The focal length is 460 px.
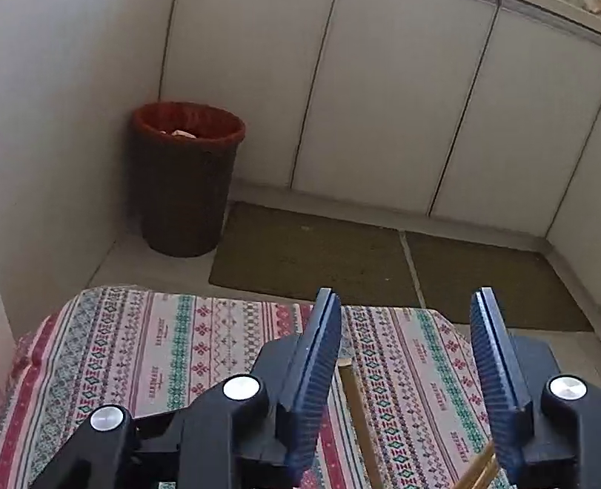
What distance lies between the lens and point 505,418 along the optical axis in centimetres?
7.5

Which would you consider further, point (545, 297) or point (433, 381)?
point (545, 297)

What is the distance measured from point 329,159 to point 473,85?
43.1 cm

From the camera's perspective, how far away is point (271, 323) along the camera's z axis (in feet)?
1.803

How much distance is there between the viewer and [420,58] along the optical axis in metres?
1.042

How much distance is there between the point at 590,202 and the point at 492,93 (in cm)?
42.1

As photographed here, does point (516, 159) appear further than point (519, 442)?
Yes

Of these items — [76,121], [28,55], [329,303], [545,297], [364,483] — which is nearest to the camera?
[329,303]

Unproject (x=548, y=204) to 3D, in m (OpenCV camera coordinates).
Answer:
(0.746, -0.112, 1.241)

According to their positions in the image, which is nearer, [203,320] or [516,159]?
[203,320]

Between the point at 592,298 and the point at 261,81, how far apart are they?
1065 millimetres

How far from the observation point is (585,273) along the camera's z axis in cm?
107.6

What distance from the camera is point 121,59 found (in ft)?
2.719

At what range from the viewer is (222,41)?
1.050 m

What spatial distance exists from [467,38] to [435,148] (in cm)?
31.0

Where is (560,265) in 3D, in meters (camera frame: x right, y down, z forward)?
(0.786, 0.080, 1.238)

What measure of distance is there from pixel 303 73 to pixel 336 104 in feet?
0.383

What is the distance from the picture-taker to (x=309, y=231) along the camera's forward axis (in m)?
1.265

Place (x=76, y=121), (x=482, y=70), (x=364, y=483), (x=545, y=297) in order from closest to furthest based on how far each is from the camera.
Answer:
(x=364, y=483) < (x=76, y=121) < (x=482, y=70) < (x=545, y=297)

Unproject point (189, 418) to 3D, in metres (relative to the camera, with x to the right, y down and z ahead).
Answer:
(-0.022, 0.032, 0.079)

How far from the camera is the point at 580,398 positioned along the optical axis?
6.9 centimetres

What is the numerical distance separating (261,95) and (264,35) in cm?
15.3

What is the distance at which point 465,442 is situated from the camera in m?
0.440
